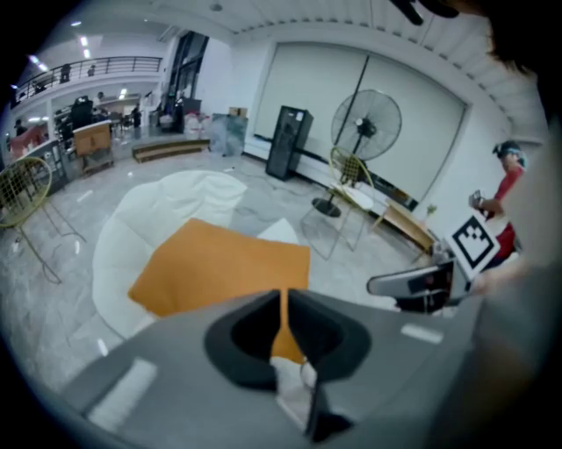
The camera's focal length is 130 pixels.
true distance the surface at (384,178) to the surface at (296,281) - 2351 mm
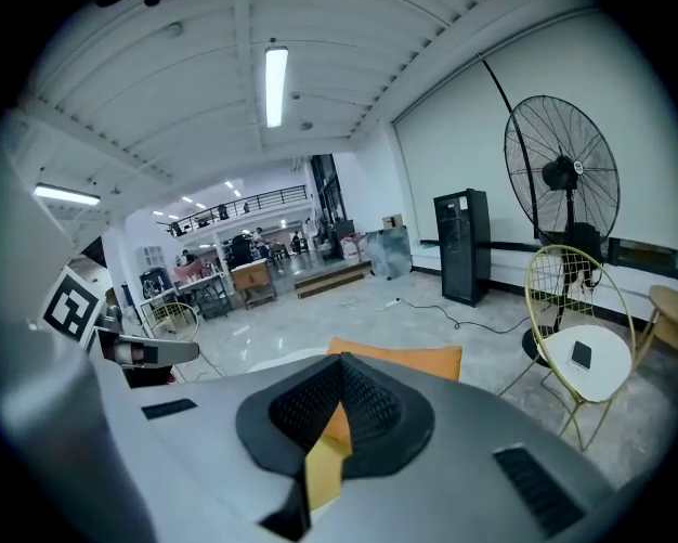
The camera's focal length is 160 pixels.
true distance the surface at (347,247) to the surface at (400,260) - 1186 mm
